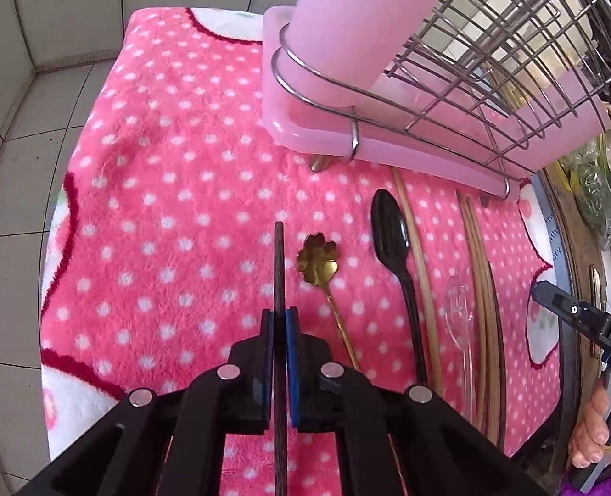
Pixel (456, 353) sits 17.8 centimetres from the camera.
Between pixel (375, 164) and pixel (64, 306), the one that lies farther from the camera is pixel (375, 164).
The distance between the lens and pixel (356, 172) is 19.0 centimetres.
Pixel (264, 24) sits 17.7 centimetres from the camera.
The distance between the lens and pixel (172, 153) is 14.6 centimetres.
